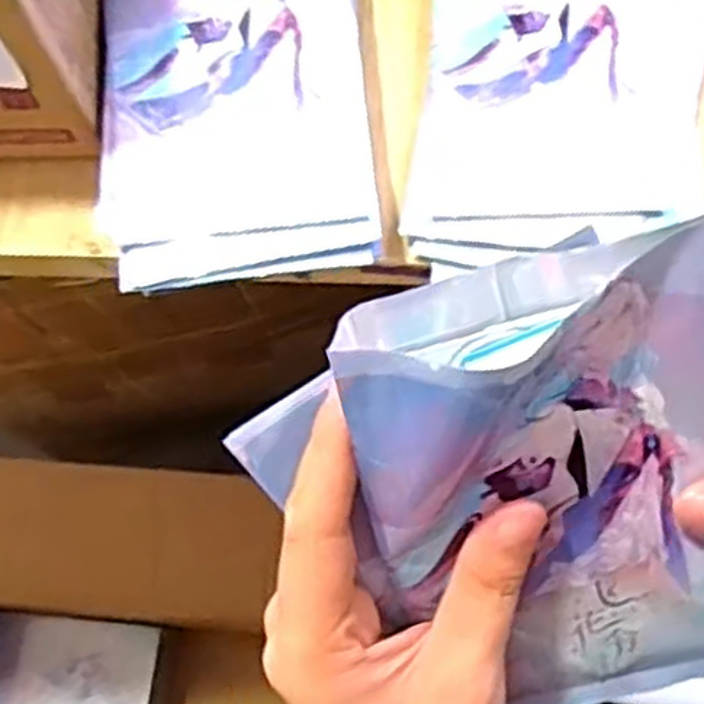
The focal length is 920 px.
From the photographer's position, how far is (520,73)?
1.606 ft

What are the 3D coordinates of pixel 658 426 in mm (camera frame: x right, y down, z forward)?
(91, 22, 265)

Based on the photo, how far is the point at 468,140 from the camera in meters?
0.482

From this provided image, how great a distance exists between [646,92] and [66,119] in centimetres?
28.9

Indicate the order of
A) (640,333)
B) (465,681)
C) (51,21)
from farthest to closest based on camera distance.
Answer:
1. (51,21)
2. (465,681)
3. (640,333)

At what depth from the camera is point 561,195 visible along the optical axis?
466 millimetres

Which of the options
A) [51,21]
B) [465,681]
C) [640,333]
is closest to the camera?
[640,333]

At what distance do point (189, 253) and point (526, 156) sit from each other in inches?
6.80

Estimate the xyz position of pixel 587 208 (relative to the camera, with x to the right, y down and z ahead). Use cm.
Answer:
(11.8, -7.0, 46.0)

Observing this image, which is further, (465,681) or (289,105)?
(289,105)

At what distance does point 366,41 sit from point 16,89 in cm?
17.7

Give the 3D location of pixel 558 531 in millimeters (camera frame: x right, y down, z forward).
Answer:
(66, 58, 285)

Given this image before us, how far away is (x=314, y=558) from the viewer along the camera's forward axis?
260mm

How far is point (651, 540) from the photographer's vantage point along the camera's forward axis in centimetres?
28.3

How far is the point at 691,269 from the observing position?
0.794ft

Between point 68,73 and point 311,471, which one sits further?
point 68,73

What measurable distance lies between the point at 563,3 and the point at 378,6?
102mm

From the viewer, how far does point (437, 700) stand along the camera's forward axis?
10.84 inches

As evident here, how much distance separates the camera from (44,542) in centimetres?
106.6

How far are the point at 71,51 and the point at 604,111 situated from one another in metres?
0.258

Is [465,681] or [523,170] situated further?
[523,170]

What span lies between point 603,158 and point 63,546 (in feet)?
2.679

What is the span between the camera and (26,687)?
3.531 ft
